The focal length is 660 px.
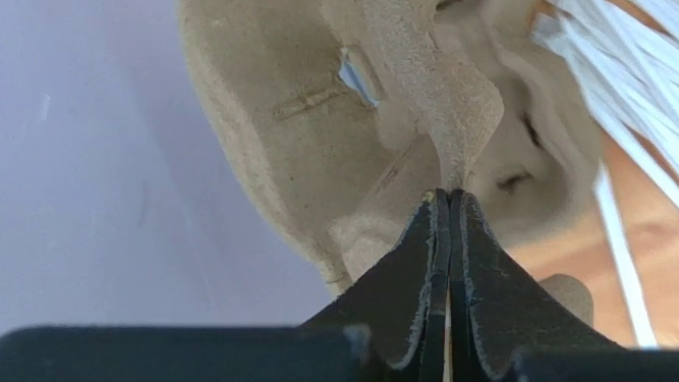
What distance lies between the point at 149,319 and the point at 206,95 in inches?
6.54

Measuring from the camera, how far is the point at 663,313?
414mm

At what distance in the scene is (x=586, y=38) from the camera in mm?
385

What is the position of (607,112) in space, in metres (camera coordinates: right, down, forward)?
(0.168, -0.049, 0.393)

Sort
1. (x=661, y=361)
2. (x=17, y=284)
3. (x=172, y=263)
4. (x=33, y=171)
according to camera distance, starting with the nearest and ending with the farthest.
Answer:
(x=661, y=361)
(x=17, y=284)
(x=33, y=171)
(x=172, y=263)

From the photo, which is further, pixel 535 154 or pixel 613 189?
pixel 613 189

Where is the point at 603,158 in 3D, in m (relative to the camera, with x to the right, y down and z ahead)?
(0.170, -0.020, 0.406)

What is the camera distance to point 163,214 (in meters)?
0.36

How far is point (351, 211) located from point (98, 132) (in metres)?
0.20

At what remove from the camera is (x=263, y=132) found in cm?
19.5

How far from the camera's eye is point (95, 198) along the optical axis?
1.089 ft

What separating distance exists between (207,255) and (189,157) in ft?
0.19

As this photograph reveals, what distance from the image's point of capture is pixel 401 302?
0.09 m

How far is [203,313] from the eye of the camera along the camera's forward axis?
1.140ft

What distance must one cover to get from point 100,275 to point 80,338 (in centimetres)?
29.6

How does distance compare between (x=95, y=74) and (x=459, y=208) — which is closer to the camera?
(x=459, y=208)

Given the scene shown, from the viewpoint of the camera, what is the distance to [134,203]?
347 millimetres
